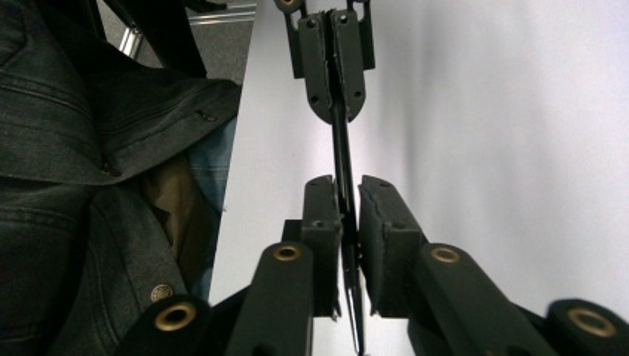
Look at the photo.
What is the depth value of the strip at x=341, y=149, in m? Answer in JSON.
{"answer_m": 0.105}
Please verify whether the lens is less than 0.4 meters from the dark sleeve at x=80, y=97. Answer in JSON.
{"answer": true}
Order point x=205, y=152 and point x=478, y=113 by distance to the camera: which is closest? Answer in JSON.
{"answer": "point x=478, y=113"}
Point x=211, y=106 and point x=319, y=57: which of them is farther from the lens? Answer in JSON.
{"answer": "point x=211, y=106"}
Can you tell how far point x=177, y=292 is from the camera, in m? Answer in JSON.
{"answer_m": 0.278}
Distance between point x=211, y=106 and the dark sleeve at x=80, y=97 please
Answer in m. Answer in JSON.
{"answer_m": 0.114}
Estimate how far from the lens point x=297, y=91 is. Answer in m. Answer in JSON.
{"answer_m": 0.240}
